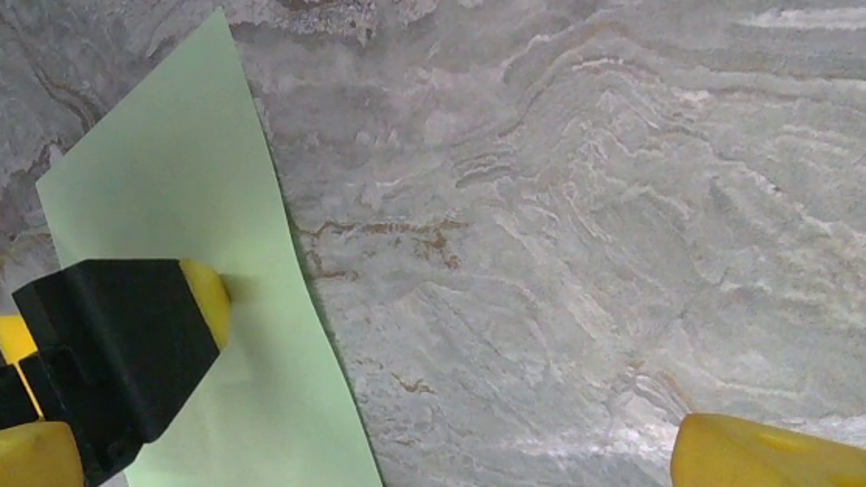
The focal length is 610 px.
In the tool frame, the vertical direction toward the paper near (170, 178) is down.
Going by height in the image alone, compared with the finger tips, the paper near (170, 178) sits higher.
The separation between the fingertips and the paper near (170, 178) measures 0.19 metres.
